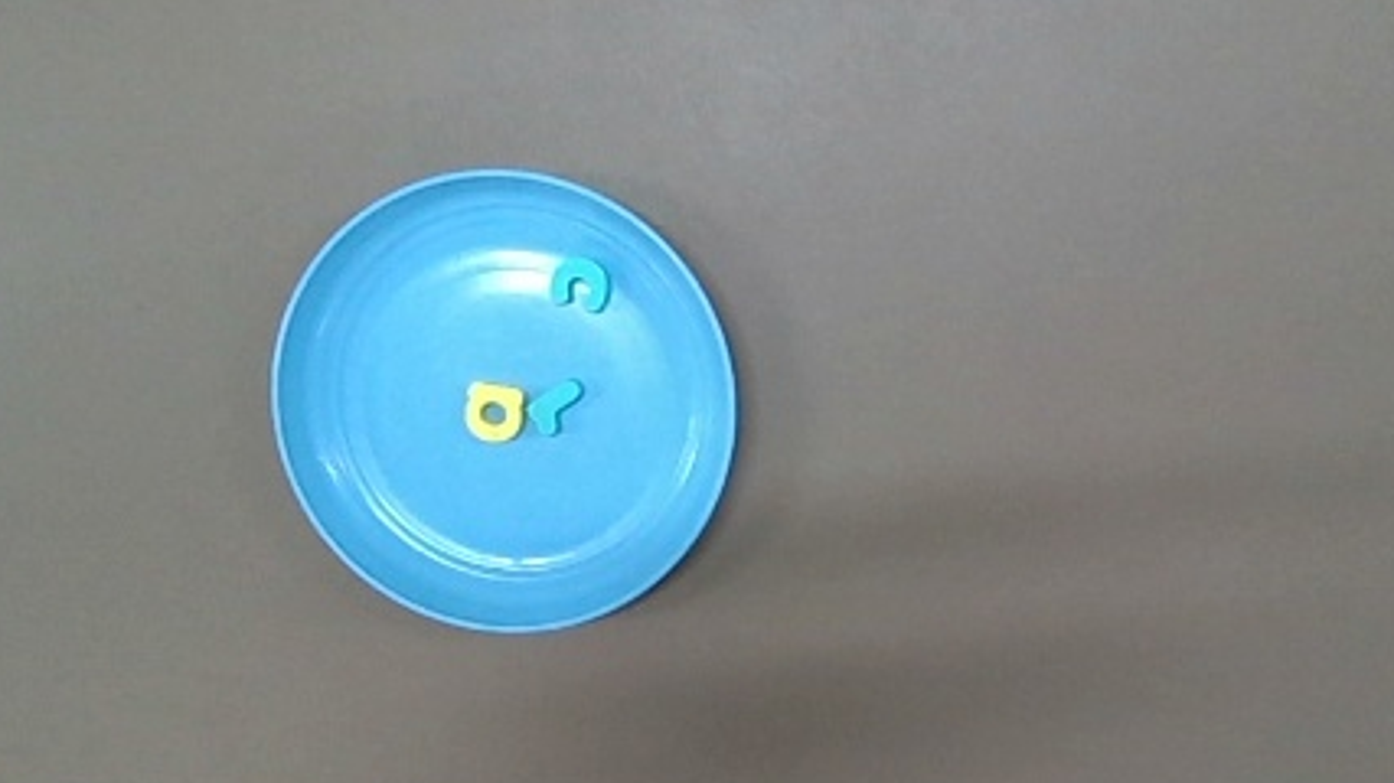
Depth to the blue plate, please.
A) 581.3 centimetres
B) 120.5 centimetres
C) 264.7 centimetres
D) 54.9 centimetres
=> D
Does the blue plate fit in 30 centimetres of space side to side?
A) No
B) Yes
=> B
